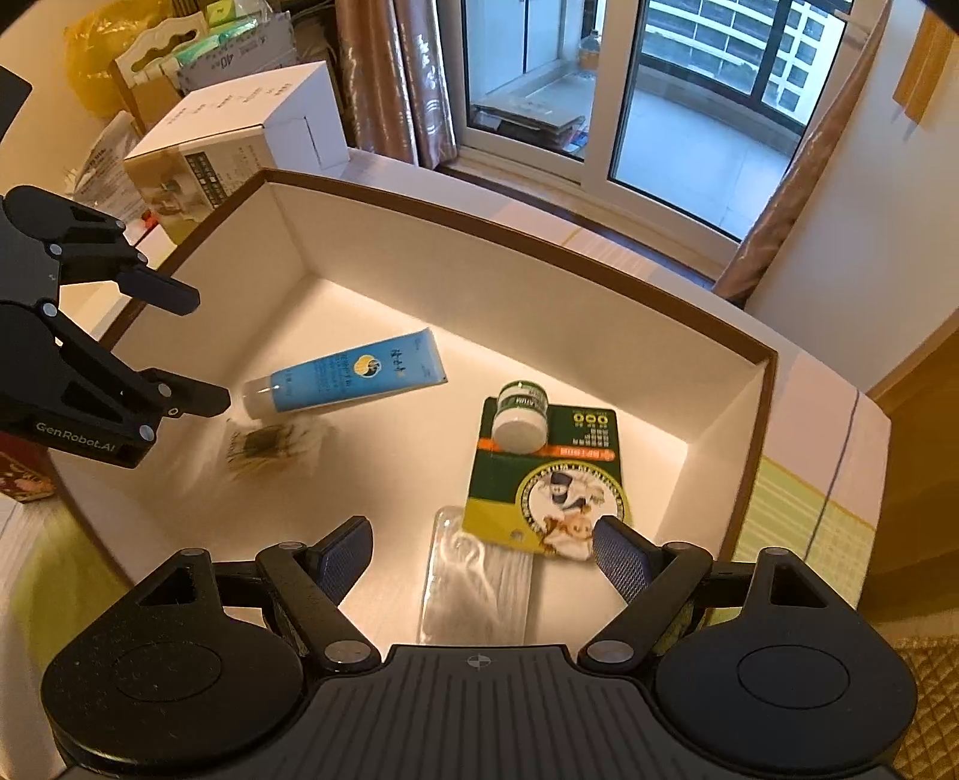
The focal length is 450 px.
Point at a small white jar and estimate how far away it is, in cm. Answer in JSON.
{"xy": [521, 420], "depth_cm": 24.7}
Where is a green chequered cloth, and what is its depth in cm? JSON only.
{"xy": [797, 528], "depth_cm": 24.8}
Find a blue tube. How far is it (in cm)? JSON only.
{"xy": [354, 374], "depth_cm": 29.4}
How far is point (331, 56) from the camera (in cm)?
116.5
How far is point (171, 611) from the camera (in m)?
0.057
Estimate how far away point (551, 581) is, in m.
0.246
